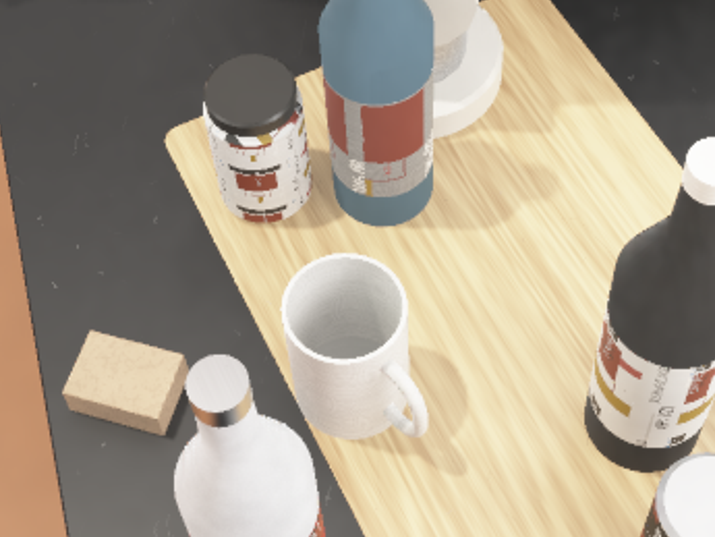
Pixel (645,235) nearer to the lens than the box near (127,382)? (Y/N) Y
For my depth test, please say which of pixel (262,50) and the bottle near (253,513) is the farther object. pixel (262,50)
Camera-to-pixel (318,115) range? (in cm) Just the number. 110.4
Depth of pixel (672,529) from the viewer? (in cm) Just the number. 79.2
